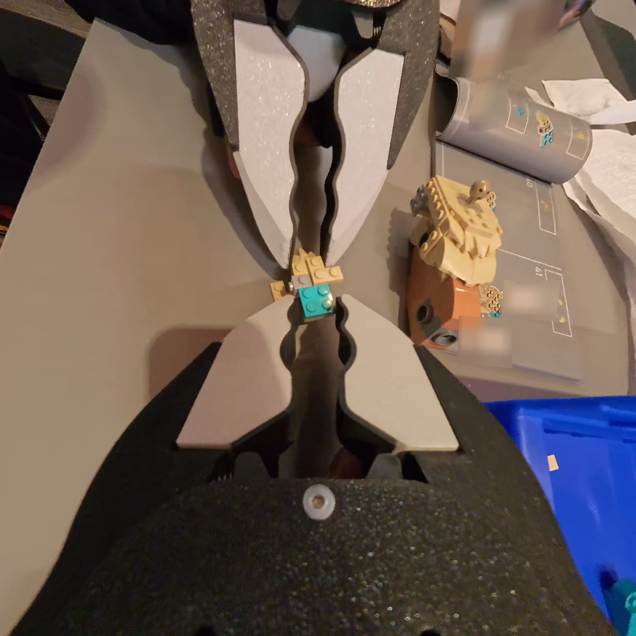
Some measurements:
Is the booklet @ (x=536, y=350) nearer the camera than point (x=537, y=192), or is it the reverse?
the booklet @ (x=536, y=350)

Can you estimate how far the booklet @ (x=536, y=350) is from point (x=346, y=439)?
about 19.3 cm

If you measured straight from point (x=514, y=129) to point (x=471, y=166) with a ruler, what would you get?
about 3.6 cm

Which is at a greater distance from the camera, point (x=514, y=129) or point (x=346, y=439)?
point (x=514, y=129)

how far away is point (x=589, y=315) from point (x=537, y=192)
about 11.9 cm

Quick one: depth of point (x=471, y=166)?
about 23.5 cm

